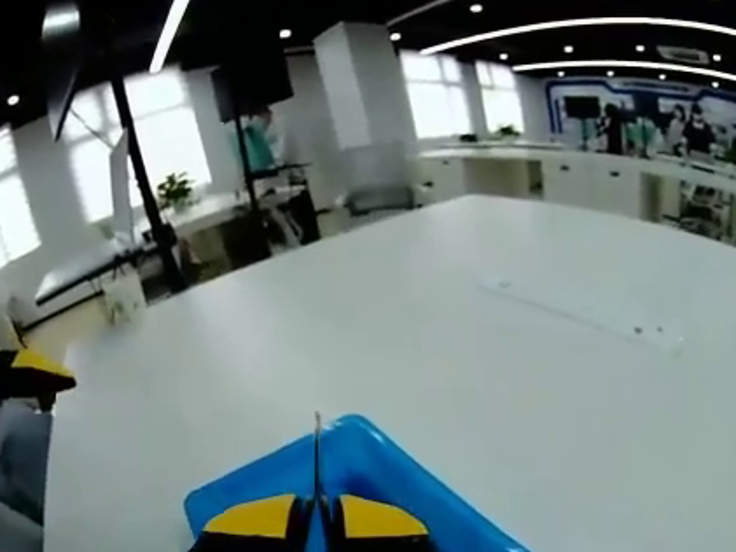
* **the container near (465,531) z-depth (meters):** 0.14
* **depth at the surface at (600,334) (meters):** 0.35
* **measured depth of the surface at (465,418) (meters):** 0.27
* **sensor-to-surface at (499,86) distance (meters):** 5.70
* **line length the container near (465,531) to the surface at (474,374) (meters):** 0.19
